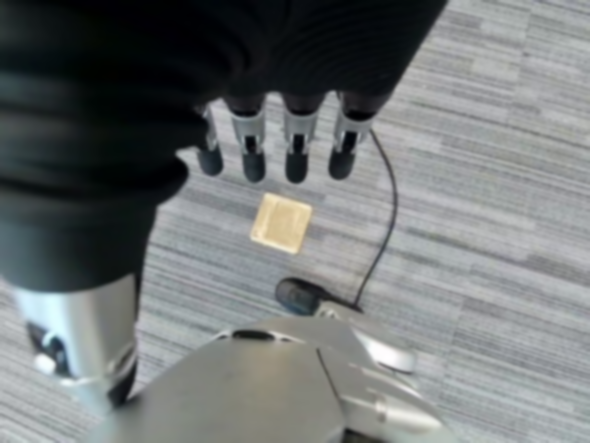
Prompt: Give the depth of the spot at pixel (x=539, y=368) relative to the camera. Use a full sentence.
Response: The spot at pixel (x=539, y=368) is at a depth of 22.5 inches.

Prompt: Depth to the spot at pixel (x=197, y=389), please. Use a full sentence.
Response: The depth of the spot at pixel (x=197, y=389) is 3.5 inches.

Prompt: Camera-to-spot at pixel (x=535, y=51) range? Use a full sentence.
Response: The distance between the camera and the spot at pixel (x=535, y=51) comes out to 25.3 inches.

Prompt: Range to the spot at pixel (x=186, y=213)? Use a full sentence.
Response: The spot at pixel (x=186, y=213) appears at a camera distance of 25.3 inches.

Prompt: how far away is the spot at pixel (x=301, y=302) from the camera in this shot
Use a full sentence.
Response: The spot at pixel (x=301, y=302) has a depth from the camera of 22.2 inches.

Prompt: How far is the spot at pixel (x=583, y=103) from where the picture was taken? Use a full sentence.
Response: In this image, the depth of the spot at pixel (x=583, y=103) is roughly 24.7 inches.

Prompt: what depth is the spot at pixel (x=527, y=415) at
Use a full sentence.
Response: The spot at pixel (x=527, y=415) appears at a camera distance of 22.1 inches.

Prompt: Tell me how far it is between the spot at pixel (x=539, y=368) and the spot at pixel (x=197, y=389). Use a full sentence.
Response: The spot at pixel (x=197, y=389) lies at a distance from the spot at pixel (x=539, y=368) of about 29.6 inches.

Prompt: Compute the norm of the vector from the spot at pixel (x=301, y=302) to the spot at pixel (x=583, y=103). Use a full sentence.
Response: The segment joining the spot at pixel (x=301, y=302) and the spot at pixel (x=583, y=103) has a length of 29.8 inches.

